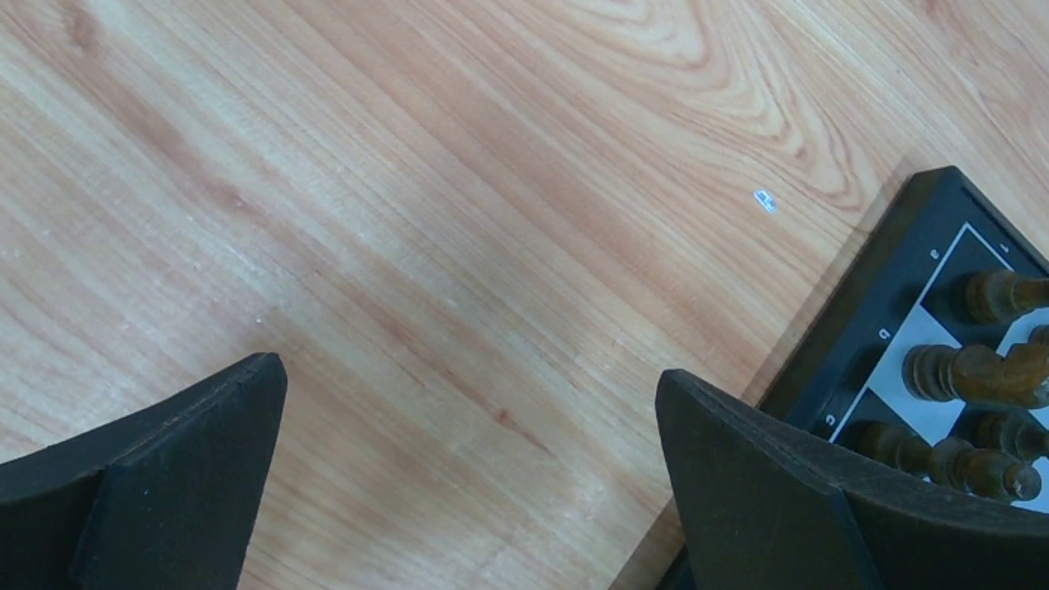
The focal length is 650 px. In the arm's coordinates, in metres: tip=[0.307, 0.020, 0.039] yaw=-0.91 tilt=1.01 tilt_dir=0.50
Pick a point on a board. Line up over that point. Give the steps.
Board: pixel (941, 240)
Going straight down, the gripper lands at: (444, 378)
Error right in the image ≈ 0.150 m
Error up in the image ≈ 0.044 m
Image right, in the arm's axes = (cos(yaw), sin(yaw)) = (cos(-0.91), sin(-0.91)) = (0.614, -0.790)
Image up, in the arm's axes = (-sin(yaw), cos(yaw)) = (0.790, 0.614)
Move = error right · image right + error up · image up = 0.150 · (0.614, -0.790) + 0.044 · (0.790, 0.614) = (0.127, -0.091) m
New position = tip + move = (0.307, 0.020) + (0.127, -0.091) = (0.434, -0.071) m
Distance to move = √(0.127² + (-0.091)²) = 0.156 m
Already lined up (within 0.02 m)? 0.156 ≥ 0.02, so no
